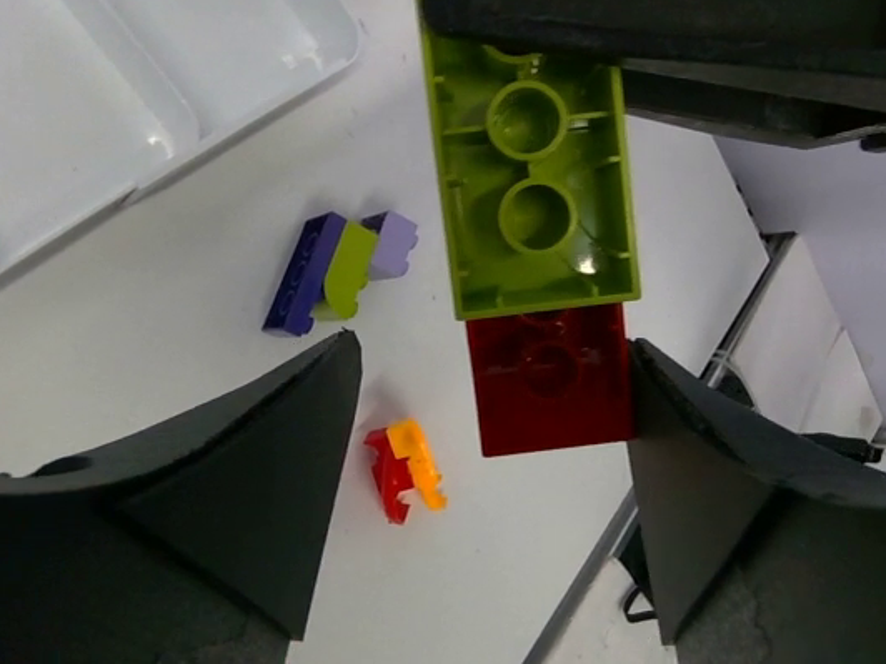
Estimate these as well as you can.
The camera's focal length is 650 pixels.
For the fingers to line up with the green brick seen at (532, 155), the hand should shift 0.9cm right.
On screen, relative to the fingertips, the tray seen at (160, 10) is higher.
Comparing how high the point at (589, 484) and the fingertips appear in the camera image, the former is lower.
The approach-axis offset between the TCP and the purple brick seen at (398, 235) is 15.3cm.
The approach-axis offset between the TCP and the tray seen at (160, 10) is 20.6cm.
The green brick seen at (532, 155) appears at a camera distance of 10.5cm.
